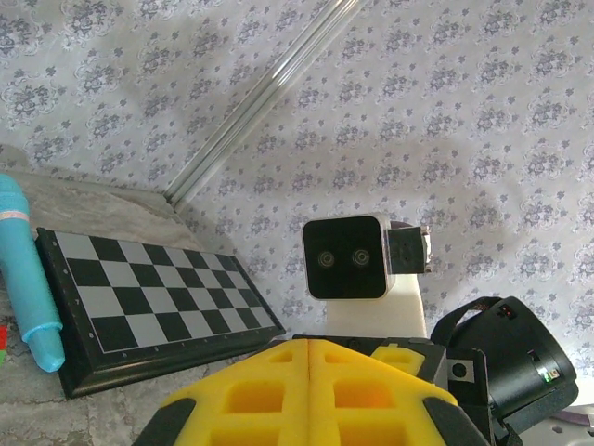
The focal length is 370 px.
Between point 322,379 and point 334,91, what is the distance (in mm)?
668

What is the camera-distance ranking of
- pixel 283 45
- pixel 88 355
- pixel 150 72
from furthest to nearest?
pixel 283 45 → pixel 150 72 → pixel 88 355

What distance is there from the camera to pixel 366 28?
0.667 metres

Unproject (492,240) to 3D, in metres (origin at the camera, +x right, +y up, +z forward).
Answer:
(0.311, -0.027, 0.570)

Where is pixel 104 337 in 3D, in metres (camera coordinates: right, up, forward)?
(-0.184, -0.110, 0.348)

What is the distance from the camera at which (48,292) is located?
13.77 inches

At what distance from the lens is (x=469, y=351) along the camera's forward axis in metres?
0.179

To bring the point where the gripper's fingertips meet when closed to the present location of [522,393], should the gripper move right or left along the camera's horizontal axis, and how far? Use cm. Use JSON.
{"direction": "right", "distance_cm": 11.6}

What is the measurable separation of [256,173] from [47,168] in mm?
342

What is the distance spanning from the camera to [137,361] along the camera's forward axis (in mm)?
360

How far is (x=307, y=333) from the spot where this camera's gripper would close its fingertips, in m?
0.580

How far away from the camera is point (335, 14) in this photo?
2.218 feet

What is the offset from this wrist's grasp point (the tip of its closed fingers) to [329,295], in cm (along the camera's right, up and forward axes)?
(1.3, 0.2, 7.0)

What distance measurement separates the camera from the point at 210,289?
547 mm

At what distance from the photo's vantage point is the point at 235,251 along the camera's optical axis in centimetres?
71.8

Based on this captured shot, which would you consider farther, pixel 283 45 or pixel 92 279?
pixel 283 45

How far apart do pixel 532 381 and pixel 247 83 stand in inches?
25.79

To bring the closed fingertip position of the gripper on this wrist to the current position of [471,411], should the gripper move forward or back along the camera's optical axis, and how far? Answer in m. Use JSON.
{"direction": "forward", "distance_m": 0.079}

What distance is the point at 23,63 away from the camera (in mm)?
412

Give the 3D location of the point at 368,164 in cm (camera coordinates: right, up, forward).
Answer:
(13.1, 10.2, 64.3)

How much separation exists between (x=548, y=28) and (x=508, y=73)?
87 millimetres

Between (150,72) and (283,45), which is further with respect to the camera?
(283,45)

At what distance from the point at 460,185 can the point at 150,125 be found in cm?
52.4

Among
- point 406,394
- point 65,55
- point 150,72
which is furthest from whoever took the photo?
point 150,72

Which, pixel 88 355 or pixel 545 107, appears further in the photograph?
pixel 545 107

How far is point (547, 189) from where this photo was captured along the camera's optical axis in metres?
0.549

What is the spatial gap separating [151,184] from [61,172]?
179 mm
